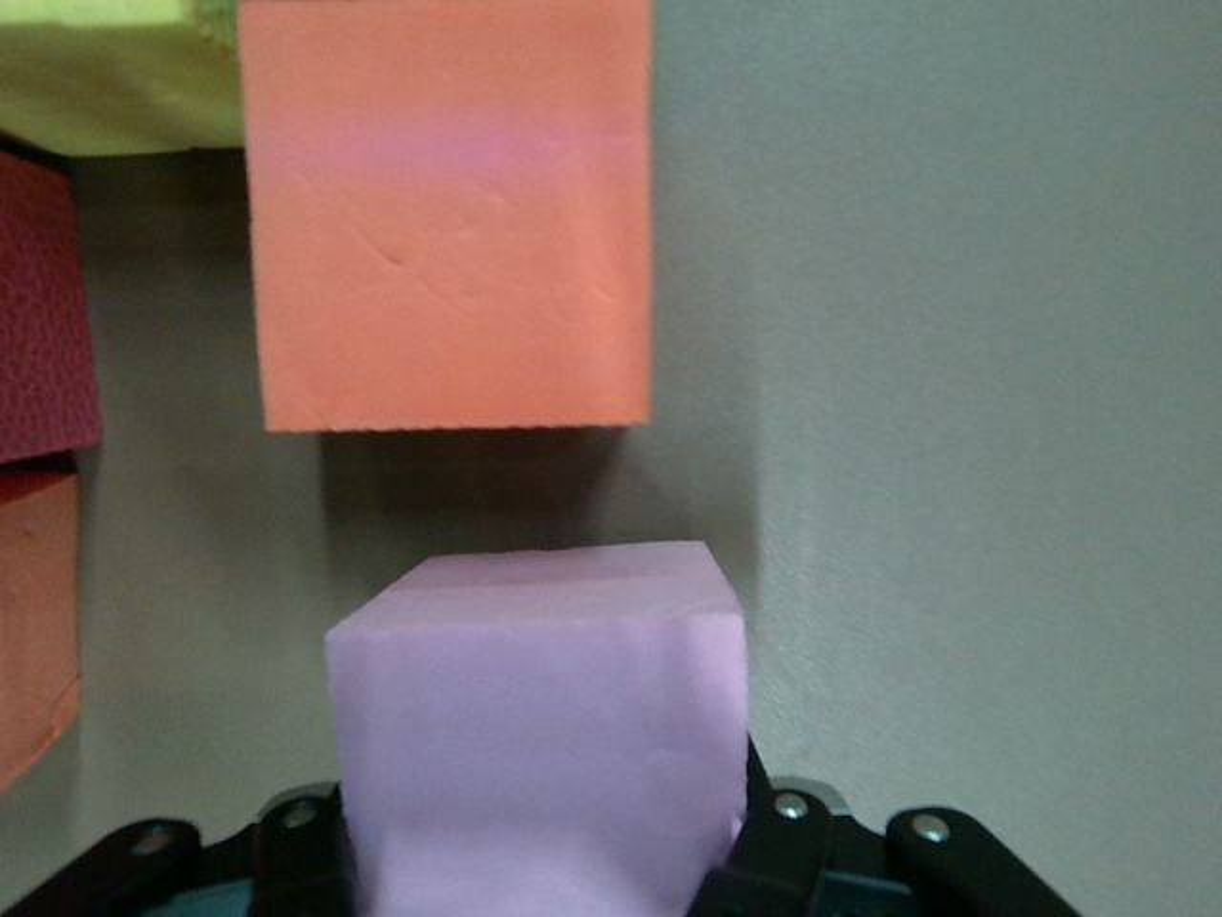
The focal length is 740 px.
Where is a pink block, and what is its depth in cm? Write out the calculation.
Pixel: (541, 705)
Opposite edges: (337, 729), (745, 729)
Size in pixels = 745 − 337 = 408 px
True size ≈ 6.1 cm
Distance from the camera = focal length × true size ÷ size in pixels = 740 × 6.1 ÷ 408 = 11.1 cm
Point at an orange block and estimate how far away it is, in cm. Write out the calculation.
Pixel: (447, 153)
Opposite edges: (252, 214), (648, 214)
Size in pixels = 648 − 252 = 396 px
True size ≈ 5.8 cm
Distance from the camera = focal length × true size ÷ size in pixels = 740 × 5.8 ÷ 396 = 10.8 cm
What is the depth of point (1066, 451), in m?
0.174
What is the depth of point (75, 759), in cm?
18.2
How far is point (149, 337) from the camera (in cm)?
16.9
